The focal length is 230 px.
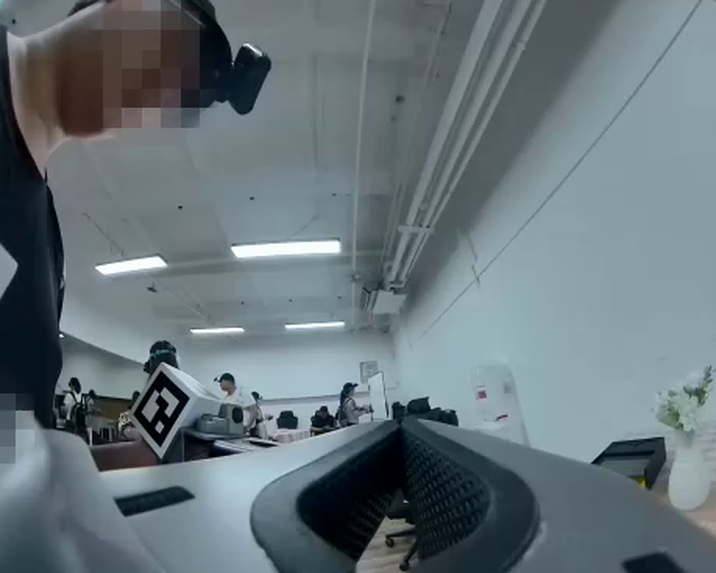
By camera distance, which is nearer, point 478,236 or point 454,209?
point 478,236

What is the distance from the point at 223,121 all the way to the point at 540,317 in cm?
333.7

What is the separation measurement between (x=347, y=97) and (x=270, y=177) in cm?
125.9

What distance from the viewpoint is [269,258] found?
3.805 meters

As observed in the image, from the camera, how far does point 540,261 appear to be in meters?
1.254

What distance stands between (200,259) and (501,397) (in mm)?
4525

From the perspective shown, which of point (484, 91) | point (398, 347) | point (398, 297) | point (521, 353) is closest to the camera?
point (484, 91)

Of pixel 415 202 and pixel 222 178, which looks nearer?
pixel 415 202

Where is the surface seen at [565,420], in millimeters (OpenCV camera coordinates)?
(1232, 812, 958)

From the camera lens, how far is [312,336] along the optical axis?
5.709 meters

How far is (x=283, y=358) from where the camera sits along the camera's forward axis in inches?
216.16

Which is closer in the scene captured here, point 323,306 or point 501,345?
point 501,345

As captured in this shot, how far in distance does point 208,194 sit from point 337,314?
11.380ft

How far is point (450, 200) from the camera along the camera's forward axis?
2561 millimetres

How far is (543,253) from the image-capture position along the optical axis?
4.007ft

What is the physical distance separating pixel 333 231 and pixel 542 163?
9.296 feet

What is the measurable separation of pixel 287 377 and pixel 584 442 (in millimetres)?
5549

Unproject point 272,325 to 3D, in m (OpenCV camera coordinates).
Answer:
(-2.001, 0.878, 5.415)

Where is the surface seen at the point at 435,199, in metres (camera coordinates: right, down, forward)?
(0.652, -0.767, 1.915)

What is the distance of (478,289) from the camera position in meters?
2.052

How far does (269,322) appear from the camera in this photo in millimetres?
5355

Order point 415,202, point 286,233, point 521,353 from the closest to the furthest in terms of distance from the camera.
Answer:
1. point 521,353
2. point 415,202
3. point 286,233

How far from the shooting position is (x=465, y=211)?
2211 millimetres
